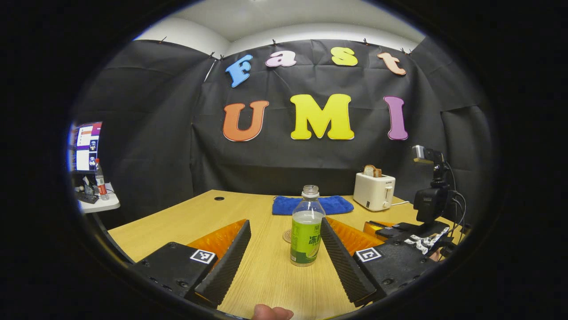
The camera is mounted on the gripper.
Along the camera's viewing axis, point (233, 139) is 793 mm out.
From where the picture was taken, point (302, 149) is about 712 mm away.
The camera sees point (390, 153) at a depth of 639 mm.
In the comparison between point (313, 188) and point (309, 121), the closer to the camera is point (313, 188).
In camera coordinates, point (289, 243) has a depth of 312 mm.
